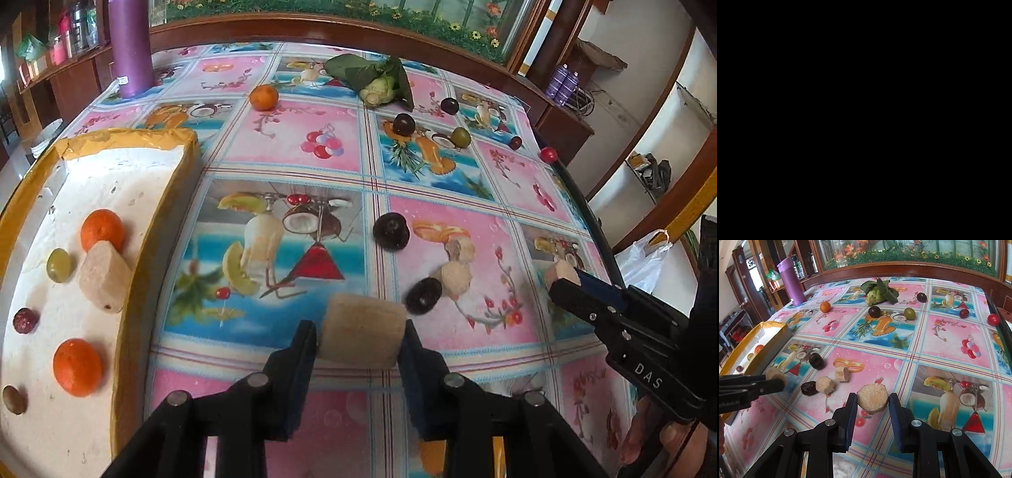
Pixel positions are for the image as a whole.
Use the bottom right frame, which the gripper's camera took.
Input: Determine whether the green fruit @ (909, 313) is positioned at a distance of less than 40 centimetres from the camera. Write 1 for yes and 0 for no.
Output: 1
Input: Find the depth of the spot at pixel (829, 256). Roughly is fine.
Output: 115 centimetres
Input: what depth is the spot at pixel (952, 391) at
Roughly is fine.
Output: 14 centimetres
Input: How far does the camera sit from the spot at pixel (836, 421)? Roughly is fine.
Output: 8 centimetres
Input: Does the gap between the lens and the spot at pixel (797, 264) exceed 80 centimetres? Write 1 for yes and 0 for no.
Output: 1
